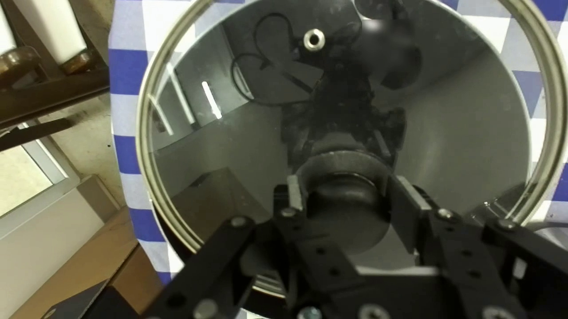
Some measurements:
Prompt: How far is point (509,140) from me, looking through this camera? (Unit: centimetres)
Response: 18.5 centimetres

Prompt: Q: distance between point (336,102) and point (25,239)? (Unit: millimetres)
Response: 1069 millimetres

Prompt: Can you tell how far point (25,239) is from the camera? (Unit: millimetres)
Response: 906 millimetres

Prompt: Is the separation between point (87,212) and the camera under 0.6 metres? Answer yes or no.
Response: No

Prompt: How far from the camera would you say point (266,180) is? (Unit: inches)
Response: 8.1 inches

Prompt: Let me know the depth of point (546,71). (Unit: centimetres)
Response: 17.1 centimetres

